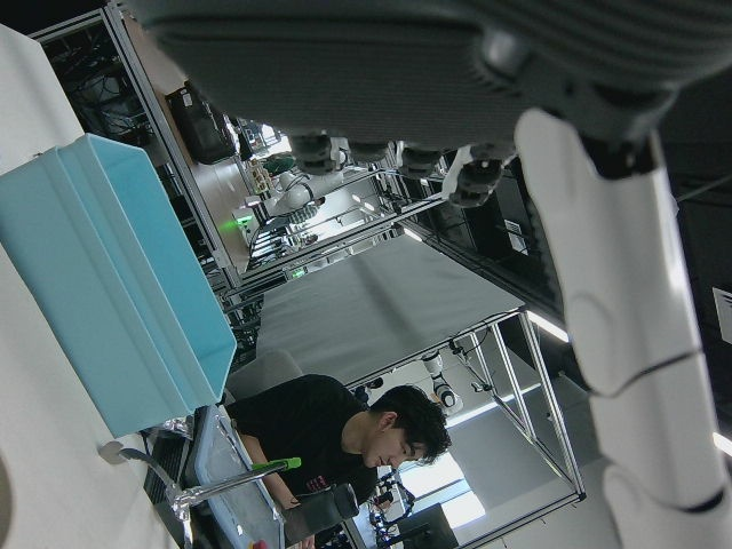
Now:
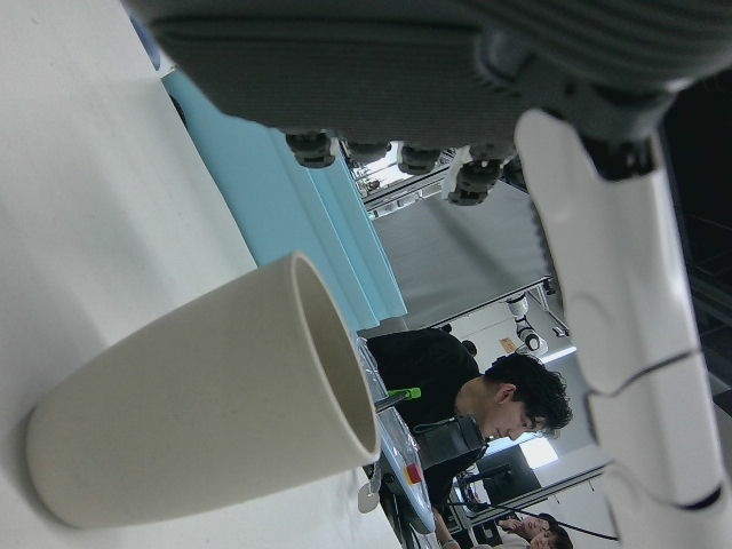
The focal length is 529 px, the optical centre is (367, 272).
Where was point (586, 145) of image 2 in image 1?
on the gripper
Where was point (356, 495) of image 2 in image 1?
out of view
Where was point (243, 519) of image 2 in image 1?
out of view
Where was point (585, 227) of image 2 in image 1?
on the gripper
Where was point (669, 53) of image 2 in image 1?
on the gripper
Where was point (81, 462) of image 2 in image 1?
out of view
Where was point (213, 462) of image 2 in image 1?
out of view
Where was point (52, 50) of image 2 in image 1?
out of view
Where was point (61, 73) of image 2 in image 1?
out of view
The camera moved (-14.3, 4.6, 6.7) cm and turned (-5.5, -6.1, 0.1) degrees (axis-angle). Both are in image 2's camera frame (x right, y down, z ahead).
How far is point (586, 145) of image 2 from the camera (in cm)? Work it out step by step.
Match in image 1: it moves with the camera, so can't triangulate
Estimated depth ≈ 7.2 cm
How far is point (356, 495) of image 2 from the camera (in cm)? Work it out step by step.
Match in image 1: out of view, so can't triangulate
Estimated depth ≈ 54.3 cm
